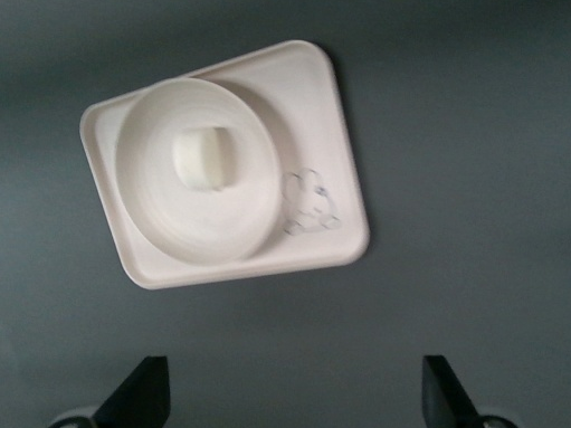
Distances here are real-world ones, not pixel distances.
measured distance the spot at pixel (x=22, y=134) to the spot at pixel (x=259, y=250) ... 329 millimetres.
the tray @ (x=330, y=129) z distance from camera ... 411 millimetres.
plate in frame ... Yes.
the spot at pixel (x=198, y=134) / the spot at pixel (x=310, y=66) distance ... 128 millimetres.
